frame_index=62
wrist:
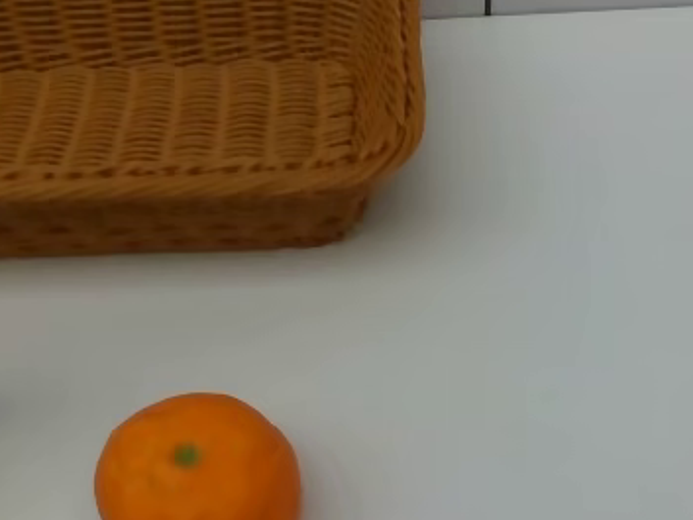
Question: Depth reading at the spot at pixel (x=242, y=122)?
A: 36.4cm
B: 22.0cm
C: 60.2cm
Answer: C

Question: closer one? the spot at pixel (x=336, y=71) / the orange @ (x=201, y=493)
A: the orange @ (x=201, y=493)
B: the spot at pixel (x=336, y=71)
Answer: A

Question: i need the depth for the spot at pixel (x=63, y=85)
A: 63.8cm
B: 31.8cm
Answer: A

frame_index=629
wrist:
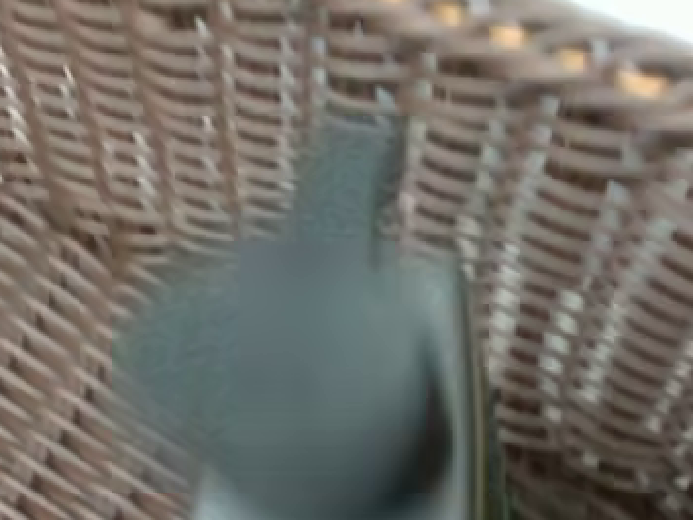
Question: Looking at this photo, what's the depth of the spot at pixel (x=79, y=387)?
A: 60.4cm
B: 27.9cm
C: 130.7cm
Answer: B

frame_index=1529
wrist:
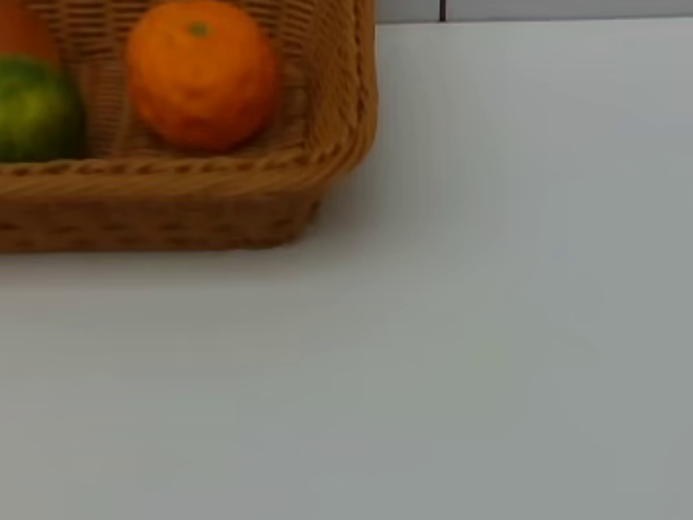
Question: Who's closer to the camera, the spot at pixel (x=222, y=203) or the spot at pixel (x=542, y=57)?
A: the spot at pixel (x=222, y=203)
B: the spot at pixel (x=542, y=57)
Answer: A

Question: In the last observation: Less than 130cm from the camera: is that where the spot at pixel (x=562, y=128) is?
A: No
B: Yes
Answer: B

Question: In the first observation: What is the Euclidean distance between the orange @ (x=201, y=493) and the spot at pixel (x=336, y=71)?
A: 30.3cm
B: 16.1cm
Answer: A

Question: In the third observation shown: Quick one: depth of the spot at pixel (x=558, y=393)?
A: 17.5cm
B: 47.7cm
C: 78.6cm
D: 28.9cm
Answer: B

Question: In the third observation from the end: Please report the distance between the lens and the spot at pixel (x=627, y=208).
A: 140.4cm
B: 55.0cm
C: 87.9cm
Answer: B

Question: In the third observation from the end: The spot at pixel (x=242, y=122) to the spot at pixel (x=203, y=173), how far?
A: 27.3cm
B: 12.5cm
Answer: B

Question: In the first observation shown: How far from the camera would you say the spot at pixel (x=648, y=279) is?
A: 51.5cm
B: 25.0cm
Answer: A

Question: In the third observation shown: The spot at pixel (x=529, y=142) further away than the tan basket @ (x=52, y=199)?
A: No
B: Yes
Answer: B

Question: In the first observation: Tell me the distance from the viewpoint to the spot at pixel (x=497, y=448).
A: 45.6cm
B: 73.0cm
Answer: A

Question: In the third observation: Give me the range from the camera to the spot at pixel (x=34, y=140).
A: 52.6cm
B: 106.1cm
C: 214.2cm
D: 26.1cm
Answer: A

